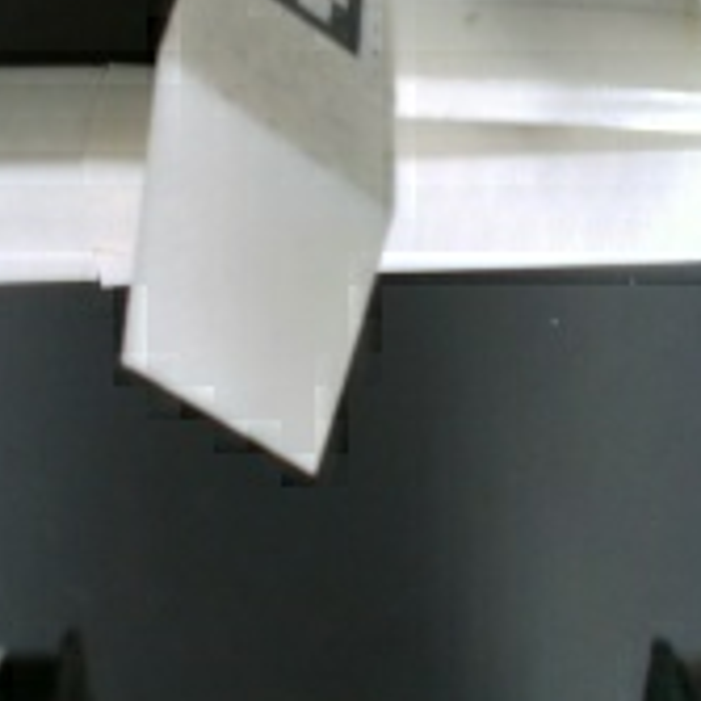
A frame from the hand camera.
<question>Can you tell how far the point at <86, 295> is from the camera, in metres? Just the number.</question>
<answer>0.213</answer>
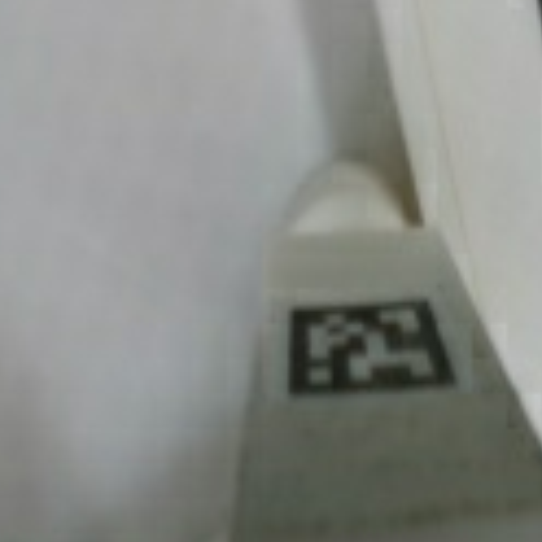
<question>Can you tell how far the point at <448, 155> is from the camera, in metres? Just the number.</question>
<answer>0.132</answer>
